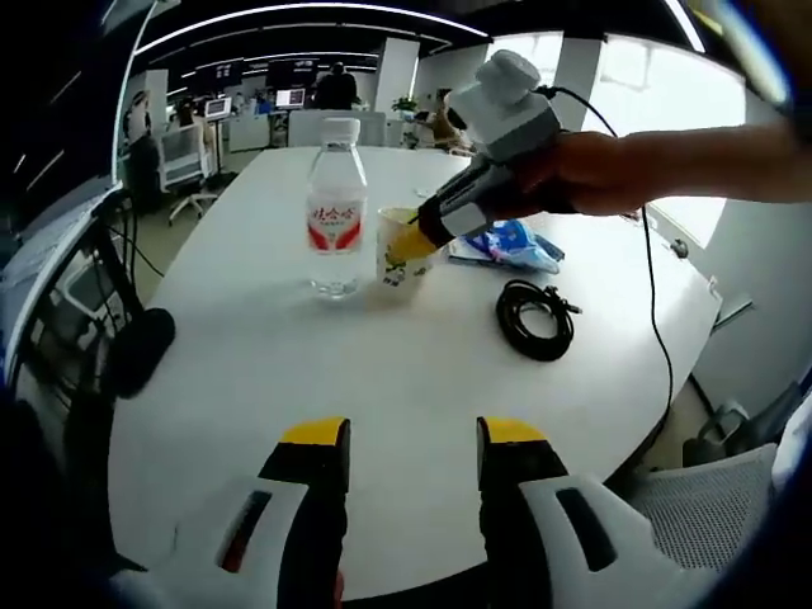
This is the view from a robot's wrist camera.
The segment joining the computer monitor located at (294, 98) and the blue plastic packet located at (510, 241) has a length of three hundred thirty-six centimetres.
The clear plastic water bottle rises seventeen centimetres from the work surface.
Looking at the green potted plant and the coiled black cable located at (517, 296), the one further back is the green potted plant.
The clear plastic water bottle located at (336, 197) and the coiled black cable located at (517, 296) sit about twenty-three centimetres from each other.
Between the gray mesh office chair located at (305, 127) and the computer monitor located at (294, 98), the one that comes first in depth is the gray mesh office chair.
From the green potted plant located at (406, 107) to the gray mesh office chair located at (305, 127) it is two hundred eighty-eight centimetres.
